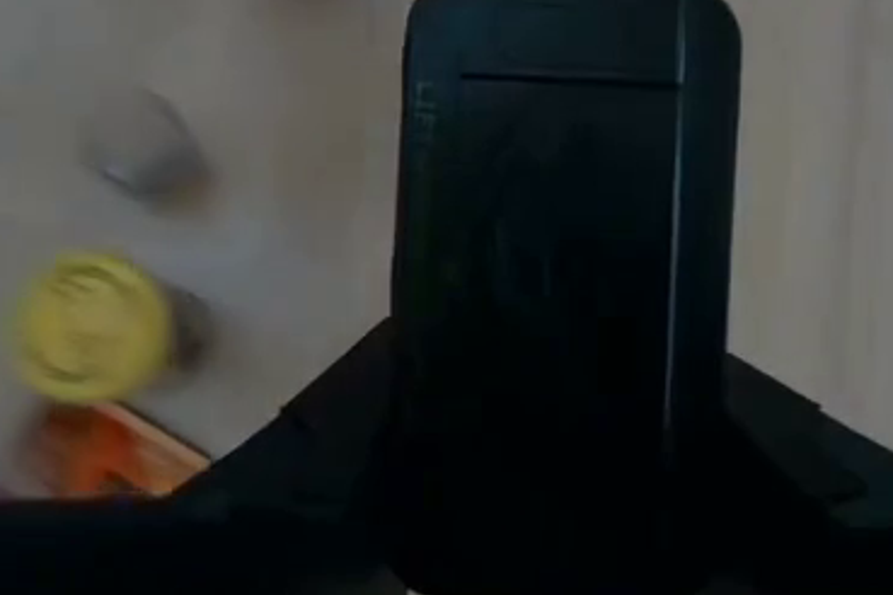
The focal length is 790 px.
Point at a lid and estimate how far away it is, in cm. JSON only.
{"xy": [95, 330], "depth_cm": 24.9}
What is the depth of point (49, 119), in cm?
36.6
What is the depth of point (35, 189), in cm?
35.9
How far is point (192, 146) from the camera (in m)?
0.372
